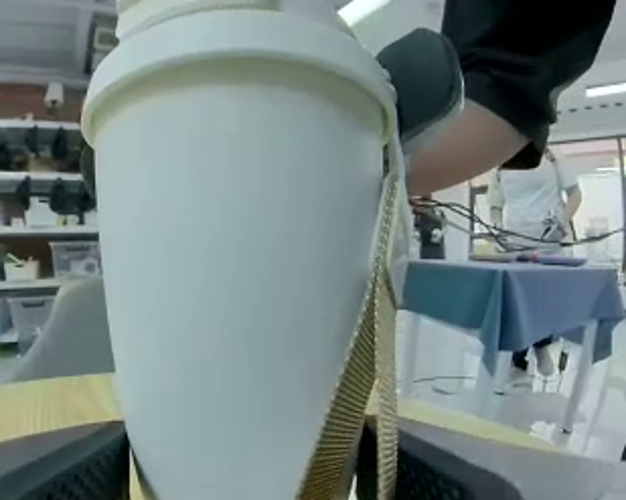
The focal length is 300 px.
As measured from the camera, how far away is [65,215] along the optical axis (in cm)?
190.7

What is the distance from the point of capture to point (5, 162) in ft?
5.17

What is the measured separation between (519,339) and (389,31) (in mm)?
2942

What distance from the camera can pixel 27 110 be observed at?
6.613 feet

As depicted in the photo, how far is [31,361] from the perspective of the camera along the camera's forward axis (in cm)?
37.3

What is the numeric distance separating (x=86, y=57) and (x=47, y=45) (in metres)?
0.47

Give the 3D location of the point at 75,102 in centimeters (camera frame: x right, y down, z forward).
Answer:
(-225.5, -152.4, 230.1)

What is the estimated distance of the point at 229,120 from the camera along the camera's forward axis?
0.282 ft

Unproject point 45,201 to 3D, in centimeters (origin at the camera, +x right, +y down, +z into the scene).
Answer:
(-198.1, -40.1, 175.7)

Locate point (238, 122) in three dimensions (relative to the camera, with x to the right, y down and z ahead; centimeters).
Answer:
(-2.1, -3.9, 8.6)

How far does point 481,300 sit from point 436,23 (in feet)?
9.20

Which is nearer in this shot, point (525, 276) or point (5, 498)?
point (5, 498)

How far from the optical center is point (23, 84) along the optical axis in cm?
196.3

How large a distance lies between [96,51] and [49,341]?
2833 millimetres

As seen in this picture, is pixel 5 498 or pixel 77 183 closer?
pixel 5 498

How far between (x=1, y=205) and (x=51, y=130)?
0.76 m

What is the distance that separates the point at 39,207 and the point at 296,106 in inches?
102.09

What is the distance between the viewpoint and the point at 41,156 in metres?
1.77

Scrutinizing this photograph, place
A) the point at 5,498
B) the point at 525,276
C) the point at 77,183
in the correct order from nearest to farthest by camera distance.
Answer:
the point at 5,498 < the point at 525,276 < the point at 77,183

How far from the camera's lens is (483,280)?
39.14 inches

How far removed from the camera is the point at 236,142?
0.283ft

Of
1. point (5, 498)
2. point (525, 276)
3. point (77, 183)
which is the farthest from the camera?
point (77, 183)
